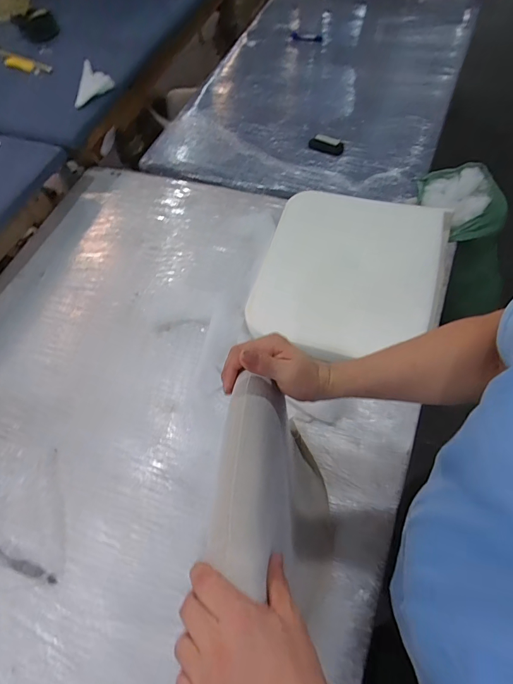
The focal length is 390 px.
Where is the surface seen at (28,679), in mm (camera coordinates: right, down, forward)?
(-393, 580, 663)

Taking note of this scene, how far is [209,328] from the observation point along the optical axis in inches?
36.92

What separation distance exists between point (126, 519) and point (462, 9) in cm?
194.9

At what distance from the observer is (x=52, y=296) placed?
1.080 m

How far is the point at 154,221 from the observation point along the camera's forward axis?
1.151 metres

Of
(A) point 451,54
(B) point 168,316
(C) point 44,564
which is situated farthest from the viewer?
(A) point 451,54

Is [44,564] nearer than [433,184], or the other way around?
[44,564]

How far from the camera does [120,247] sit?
113.7cm

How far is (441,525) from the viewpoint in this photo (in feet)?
1.049

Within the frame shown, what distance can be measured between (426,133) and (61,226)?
1163 mm

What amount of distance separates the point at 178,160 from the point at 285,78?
567 mm

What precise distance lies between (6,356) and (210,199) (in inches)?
28.36

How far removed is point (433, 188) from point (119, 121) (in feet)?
3.636

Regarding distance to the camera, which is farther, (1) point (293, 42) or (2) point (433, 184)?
(1) point (293, 42)

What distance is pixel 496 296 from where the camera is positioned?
4.980 feet

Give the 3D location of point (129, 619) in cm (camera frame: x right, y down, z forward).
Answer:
(-22.9, 49.8, 69.2)

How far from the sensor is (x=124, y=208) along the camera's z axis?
119.0cm

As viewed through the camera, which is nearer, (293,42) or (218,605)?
(218,605)

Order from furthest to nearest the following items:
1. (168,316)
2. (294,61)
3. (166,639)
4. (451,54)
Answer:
(294,61)
(451,54)
(168,316)
(166,639)

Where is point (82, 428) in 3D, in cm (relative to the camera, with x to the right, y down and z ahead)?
(-38.9, 19.3, 86.1)

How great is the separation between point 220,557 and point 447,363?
315mm

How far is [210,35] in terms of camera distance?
79.68 inches

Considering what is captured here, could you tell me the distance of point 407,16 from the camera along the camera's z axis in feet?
4.834
